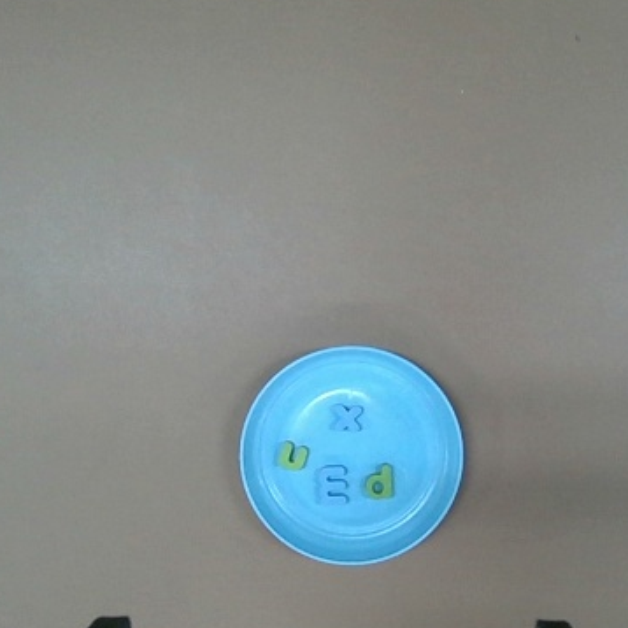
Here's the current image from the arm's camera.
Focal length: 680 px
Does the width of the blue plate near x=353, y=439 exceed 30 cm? No
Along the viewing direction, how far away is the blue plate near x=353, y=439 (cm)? 62.7
